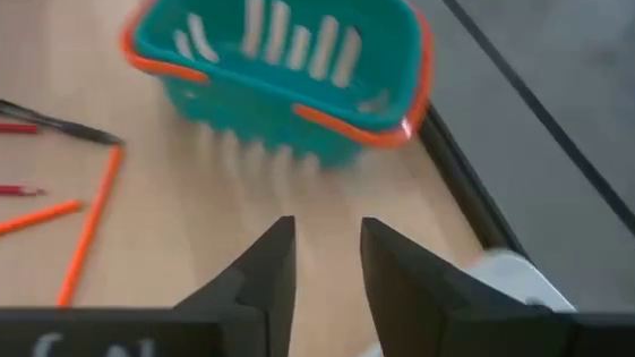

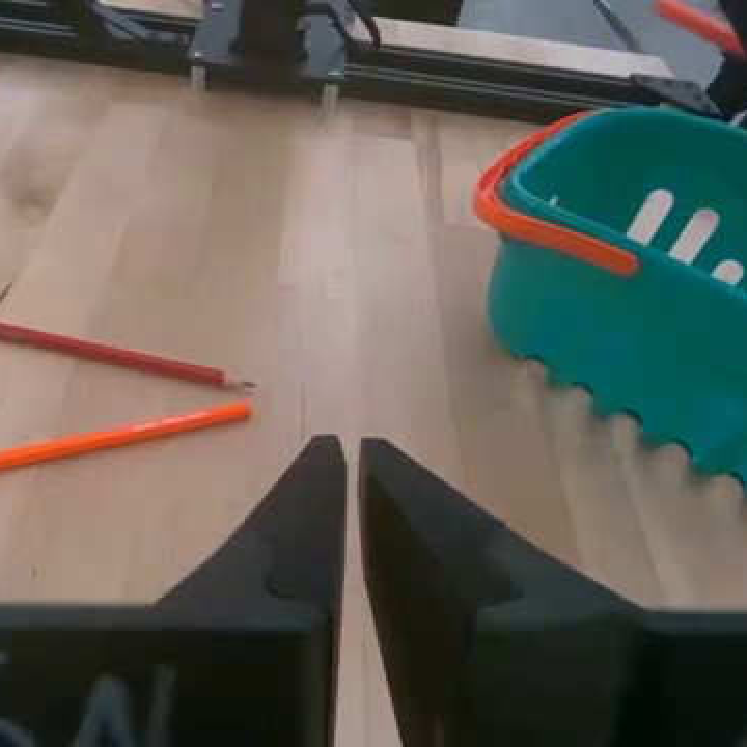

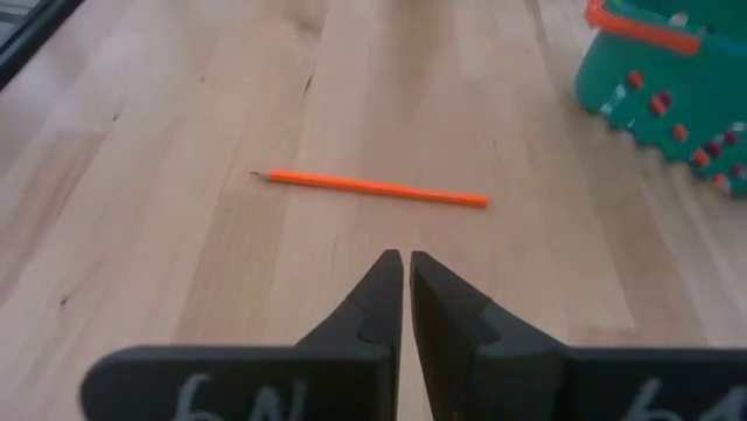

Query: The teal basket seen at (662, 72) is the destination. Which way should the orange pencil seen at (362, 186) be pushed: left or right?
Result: Right.
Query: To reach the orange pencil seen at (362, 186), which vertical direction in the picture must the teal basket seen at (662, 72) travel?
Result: Down.
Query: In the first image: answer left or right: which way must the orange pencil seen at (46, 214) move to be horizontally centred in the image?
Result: Right.
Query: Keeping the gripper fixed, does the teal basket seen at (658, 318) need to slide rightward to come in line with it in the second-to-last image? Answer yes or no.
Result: No.
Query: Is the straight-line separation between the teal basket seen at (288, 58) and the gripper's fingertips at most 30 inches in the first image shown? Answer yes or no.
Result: Yes.
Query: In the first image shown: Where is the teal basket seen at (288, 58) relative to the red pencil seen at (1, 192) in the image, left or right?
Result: Right.
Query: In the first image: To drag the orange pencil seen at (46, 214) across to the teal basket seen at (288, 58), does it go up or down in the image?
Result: Up.
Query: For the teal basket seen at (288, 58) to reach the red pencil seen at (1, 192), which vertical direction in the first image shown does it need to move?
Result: Down.
